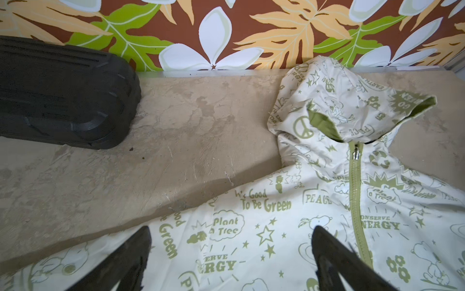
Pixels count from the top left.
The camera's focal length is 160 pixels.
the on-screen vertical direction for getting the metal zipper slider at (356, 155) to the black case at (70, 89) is up
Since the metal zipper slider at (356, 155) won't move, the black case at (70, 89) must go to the right in the image to meet it.
